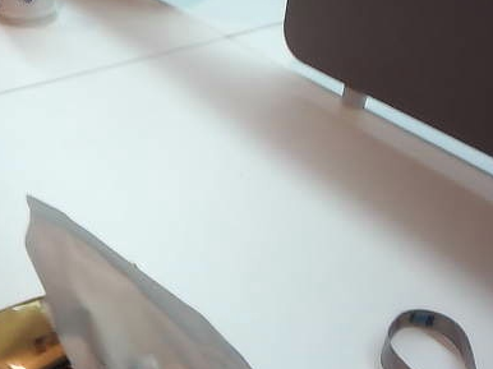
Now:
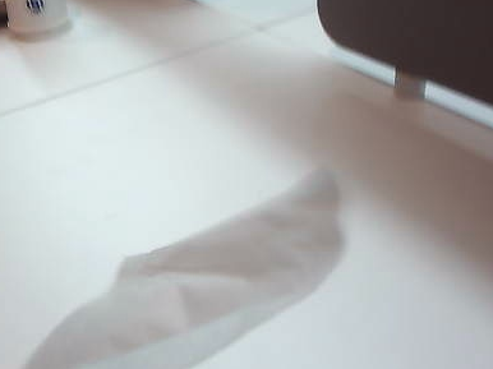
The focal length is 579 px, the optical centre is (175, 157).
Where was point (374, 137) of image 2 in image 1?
[327, 137]
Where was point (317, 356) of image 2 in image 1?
[291, 295]
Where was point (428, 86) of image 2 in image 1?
[369, 99]
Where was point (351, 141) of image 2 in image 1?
[309, 139]
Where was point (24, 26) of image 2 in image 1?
[14, 12]
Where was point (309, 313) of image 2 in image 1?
[284, 265]
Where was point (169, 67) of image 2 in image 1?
[151, 63]
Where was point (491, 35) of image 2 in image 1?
[422, 64]
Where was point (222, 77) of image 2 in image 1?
[199, 77]
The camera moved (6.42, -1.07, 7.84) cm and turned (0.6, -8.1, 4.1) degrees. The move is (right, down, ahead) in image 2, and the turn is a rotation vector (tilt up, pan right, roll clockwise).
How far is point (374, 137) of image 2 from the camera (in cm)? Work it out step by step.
In image 1: (327, 137)
Lens distortion: small
With the camera's turn undone = (327, 137) rotated by (-0.6, 8.1, -4.1) degrees = (417, 128)
Shift in x = 417 − 374 = 43 px
Pixels from centre = 417 − 175 = 242 px
Depth = (focal length × move right − pixels from centre × move ahead) ÷ shift = (579 × 6.42 − 242 × 7.84) ÷ 43 = (3717.18 − 1897.28) ÷ 43 = 1819.9 ÷ 43 = 42.3 cm
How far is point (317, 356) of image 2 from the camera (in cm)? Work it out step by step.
In image 1: (291, 295)
Lens distortion: small
With the camera's turn undone = (291, 295) rotated by (-0.6, 8.1, -4.1) degrees = (390, 295)
Shift in x = 390 − 317 = 73 px
Pixels from centre = 390 − 175 = 215 px
Depth = (focal length × move right − pixels from centre × move ahead) ÷ shift = (579 × 6.42 − 215 × 7.84) ÷ 73 = (3717.18 − 1685.6) ÷ 73 = 2031.58 ÷ 73 = 27.8 cm
